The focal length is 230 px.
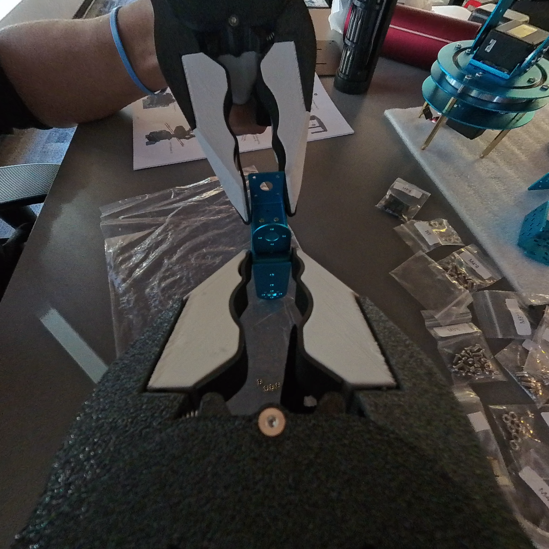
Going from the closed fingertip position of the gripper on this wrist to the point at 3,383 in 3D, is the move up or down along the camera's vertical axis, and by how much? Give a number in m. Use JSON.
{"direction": "down", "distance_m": 0.095}

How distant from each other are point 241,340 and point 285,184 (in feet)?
0.364

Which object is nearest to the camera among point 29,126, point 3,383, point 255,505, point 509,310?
point 255,505

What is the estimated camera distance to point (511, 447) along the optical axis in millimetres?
154

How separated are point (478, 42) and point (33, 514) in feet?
1.693

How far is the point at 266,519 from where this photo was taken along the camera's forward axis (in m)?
0.039

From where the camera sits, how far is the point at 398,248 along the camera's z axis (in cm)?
22.8

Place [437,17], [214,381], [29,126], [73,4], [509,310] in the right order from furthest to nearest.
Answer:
1. [73,4]
2. [437,17]
3. [29,126]
4. [509,310]
5. [214,381]

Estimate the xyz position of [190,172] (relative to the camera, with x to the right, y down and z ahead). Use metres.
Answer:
(-0.100, -0.121, 0.273)

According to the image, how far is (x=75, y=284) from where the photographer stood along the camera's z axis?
20.5 cm

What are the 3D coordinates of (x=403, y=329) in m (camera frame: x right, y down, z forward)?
(0.107, 0.045, 0.191)

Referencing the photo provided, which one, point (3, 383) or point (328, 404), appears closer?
point (328, 404)

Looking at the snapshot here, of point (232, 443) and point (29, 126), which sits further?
point (29, 126)

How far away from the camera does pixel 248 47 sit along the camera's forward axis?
0.487ft

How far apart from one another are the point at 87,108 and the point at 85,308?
0.874ft

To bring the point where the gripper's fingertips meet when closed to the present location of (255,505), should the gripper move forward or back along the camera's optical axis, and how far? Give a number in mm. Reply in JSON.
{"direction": "back", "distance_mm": 112}

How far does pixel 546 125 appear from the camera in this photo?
31.7 cm

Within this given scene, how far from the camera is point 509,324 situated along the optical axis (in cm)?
18.8

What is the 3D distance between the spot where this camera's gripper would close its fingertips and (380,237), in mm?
138

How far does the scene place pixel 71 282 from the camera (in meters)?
0.206

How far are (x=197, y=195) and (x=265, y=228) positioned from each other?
164mm

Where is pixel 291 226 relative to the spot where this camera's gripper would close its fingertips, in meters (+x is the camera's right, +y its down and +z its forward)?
(0.018, -0.035, 0.087)

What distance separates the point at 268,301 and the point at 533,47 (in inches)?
12.96

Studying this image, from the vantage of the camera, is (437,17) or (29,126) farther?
(437,17)

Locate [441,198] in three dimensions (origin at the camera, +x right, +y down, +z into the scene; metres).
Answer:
(0.188, -0.086, 0.260)

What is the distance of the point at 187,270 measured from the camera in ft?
0.700

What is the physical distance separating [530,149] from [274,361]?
0.414 meters
